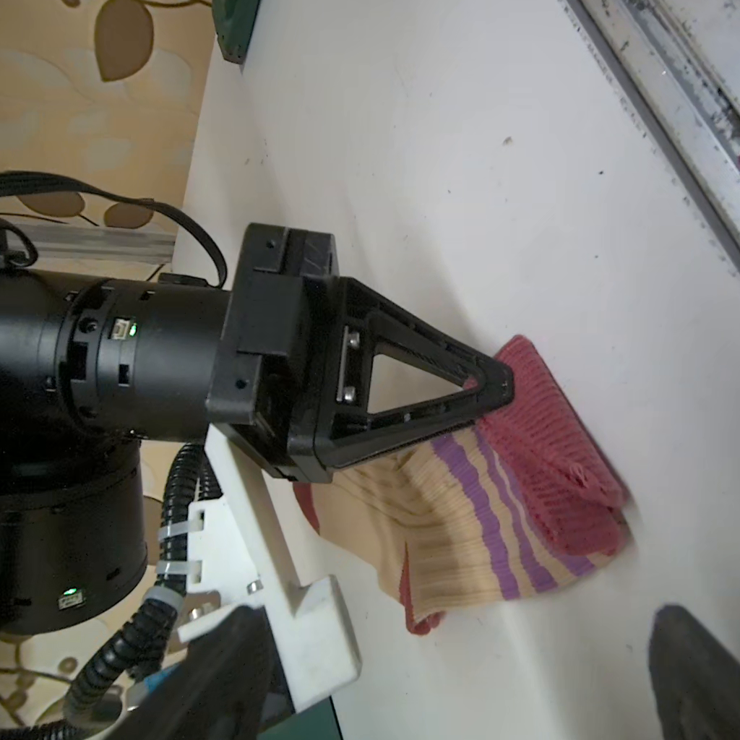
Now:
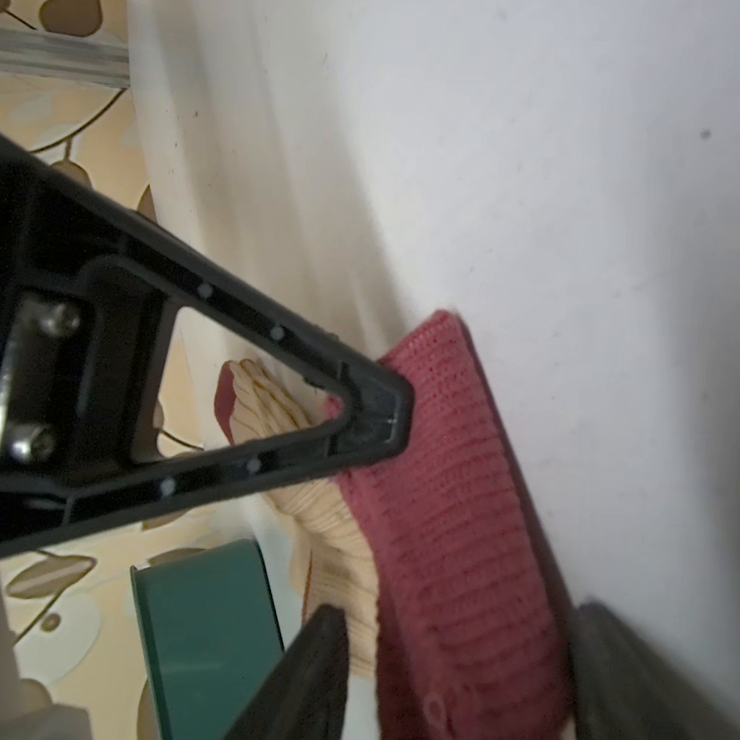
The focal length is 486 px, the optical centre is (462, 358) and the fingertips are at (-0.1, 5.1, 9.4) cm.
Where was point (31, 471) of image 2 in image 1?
[353, 405]
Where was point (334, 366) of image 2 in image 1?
[471, 358]
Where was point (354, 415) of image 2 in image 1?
[486, 383]
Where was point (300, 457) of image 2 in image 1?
[461, 406]
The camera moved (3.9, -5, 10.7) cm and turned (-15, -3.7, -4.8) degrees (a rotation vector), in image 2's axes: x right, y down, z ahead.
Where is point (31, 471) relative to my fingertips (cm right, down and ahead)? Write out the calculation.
In image 1: (353, 405)
Lens distortion: small
With the camera's turn undone = (353, 405) rotated by (15, 3.7, 4.8) degrees = (386, 269)
Disparity in x = 386 - 31 = 355 px
Pixels from centre = 386 - 462 = -76 px
Depth = (focal length * move right - pixels from centre * move ahead) / disparity = (486 * 3.9 - (-76) * 10.7) / 355 = (1895.4 - (-813.2)) / 355 = 2708.6 / 355 = 7.6 cm
Right of the camera = (x - centre x) * depth / focal length = (31 - 462) * 7.6 / 486 = -6.7 cm
Down from the camera = (y - centre y) * depth / focal length = (471 - 358) * 7.6 / 486 = 1.8 cm
Offset = (right, down, depth) - fingertips = (-6.7, 1.8, 7.6) - (-0.1, 5.1, 9.4) = (-6.6, -3.3, -1.8) cm
Would the fingertips close on that exact spot? no
